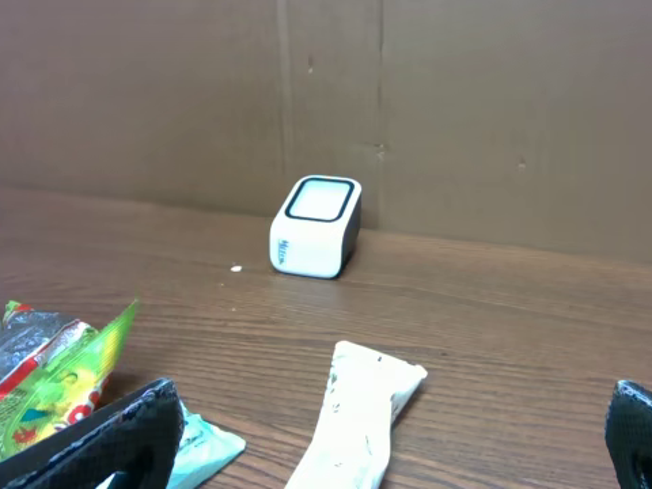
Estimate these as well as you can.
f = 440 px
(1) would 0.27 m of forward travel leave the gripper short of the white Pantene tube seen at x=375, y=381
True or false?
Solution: False.
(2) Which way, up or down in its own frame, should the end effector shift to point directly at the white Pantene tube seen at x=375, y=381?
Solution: Down.
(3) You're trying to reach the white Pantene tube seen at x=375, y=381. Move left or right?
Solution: Left.
